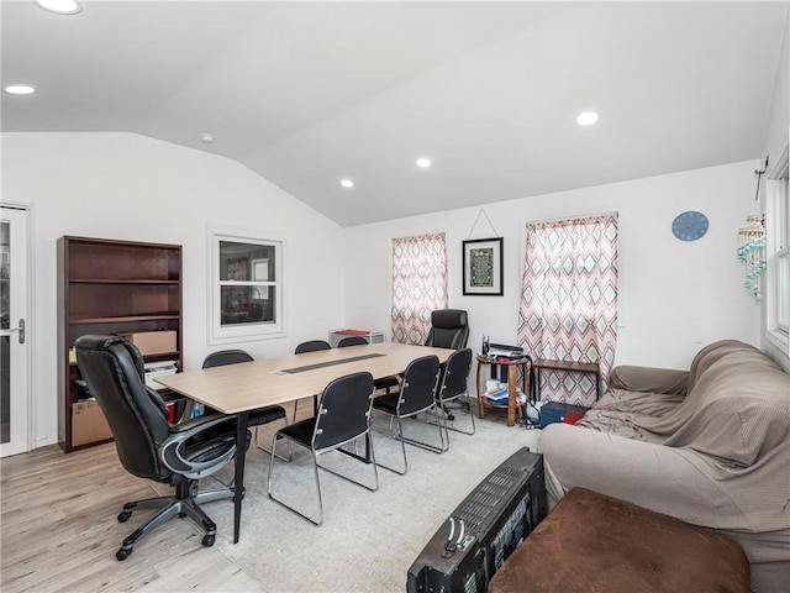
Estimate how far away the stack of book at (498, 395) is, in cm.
402.9
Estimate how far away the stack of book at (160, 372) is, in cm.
370.3
